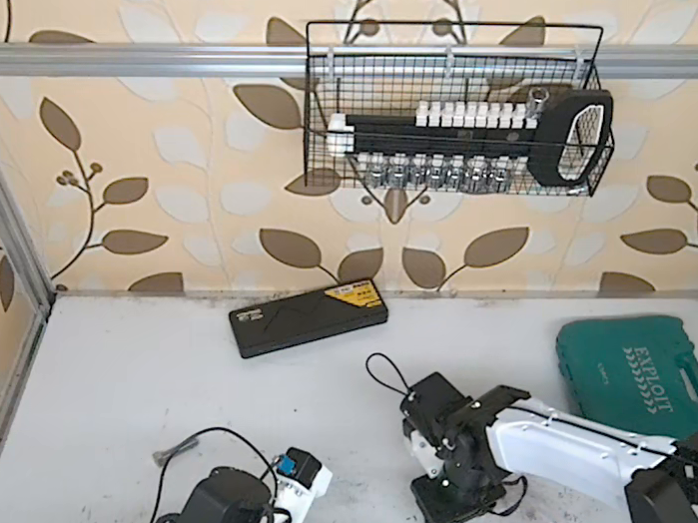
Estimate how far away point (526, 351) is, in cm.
113.9
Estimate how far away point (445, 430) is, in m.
0.755
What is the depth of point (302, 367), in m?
1.159
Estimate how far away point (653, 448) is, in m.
0.578
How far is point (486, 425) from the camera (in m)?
0.704
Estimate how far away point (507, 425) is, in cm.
69.1
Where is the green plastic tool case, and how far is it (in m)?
(645, 373), 1.058 m
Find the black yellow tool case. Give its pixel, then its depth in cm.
(286, 321), 117.0 cm
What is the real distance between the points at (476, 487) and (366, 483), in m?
0.227
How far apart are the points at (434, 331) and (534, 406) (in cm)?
48.6
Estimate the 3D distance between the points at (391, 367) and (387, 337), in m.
0.362
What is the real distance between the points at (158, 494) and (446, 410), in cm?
32.8
